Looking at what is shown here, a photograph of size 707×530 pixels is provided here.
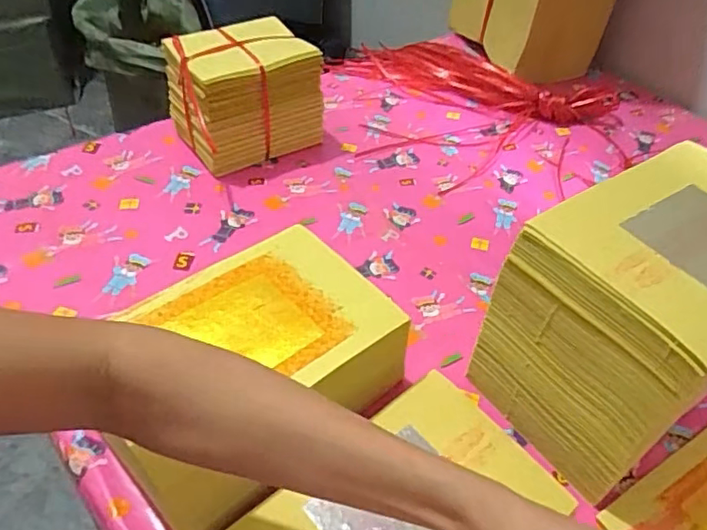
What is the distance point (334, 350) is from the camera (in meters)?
0.471

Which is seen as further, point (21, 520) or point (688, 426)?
point (21, 520)

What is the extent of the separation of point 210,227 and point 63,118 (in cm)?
176.9

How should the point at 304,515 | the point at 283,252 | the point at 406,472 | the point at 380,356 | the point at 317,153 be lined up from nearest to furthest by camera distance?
the point at 406,472
the point at 304,515
the point at 380,356
the point at 283,252
the point at 317,153

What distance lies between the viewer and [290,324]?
1.605 feet

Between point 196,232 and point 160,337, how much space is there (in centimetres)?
37.2

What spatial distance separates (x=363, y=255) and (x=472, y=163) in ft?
0.797

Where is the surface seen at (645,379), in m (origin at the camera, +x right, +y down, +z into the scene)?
(0.198, 0.077, 0.390)

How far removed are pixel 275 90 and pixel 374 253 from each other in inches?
9.38

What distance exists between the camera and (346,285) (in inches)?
20.41

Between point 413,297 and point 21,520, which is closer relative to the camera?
point 413,297

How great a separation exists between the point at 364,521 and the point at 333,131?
1.842ft

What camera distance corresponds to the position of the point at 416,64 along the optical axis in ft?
3.140

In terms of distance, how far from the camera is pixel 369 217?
72.8cm

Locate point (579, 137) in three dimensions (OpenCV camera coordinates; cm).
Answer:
(33.9, -19.0, 86.7)

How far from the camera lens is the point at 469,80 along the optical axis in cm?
91.8

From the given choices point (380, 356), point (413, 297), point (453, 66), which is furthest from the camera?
point (453, 66)

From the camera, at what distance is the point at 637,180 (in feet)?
1.568

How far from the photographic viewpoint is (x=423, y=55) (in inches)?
37.98

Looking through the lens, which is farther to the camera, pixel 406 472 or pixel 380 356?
pixel 380 356

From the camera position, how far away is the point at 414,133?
864 mm

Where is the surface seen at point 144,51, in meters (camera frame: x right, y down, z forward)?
(-0.485, -0.498, 1.436)

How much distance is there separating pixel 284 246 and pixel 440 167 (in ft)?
1.093
